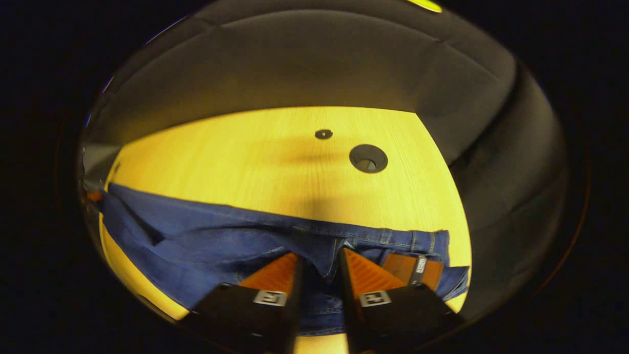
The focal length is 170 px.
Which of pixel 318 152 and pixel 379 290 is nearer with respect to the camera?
pixel 379 290

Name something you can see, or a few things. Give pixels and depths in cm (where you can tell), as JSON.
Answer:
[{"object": "waistband", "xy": [390, 241], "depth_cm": 14.3}, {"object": "small dark disc", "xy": [323, 134], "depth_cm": 24.3}, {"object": "jeans", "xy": [196, 236]}]

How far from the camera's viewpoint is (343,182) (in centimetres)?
19.3

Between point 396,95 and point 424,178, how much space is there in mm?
177

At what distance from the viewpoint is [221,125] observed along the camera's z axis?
0.290 m

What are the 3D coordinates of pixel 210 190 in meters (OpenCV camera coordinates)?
(-0.150, 0.022, 0.203)

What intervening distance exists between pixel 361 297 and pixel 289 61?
1.008ft

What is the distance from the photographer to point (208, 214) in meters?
0.178

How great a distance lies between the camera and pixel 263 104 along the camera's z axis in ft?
0.930

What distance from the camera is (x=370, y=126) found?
0.244 metres

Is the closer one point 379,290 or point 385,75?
point 379,290

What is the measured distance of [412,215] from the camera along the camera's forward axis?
0.160m

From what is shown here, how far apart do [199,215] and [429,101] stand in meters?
0.443

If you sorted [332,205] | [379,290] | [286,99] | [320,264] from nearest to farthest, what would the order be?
1. [379,290]
2. [320,264]
3. [332,205]
4. [286,99]

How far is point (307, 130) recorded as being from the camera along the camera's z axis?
0.820 ft

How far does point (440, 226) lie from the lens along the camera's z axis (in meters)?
0.146

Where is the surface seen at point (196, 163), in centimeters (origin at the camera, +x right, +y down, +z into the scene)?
(-21.3, -2.8, 24.0)

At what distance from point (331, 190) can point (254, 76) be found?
0.243m
